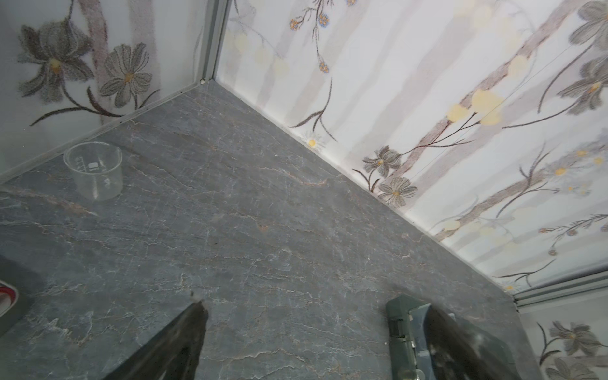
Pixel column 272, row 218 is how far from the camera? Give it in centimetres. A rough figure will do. 41 cm
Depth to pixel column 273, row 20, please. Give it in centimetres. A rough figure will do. 46 cm
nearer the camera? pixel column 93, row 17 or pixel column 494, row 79 pixel column 93, row 17
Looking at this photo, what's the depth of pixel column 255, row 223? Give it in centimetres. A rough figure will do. 38 cm
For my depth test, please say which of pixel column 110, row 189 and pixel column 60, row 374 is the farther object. pixel column 110, row 189
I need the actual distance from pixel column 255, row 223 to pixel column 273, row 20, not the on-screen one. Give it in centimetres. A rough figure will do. 40 cm
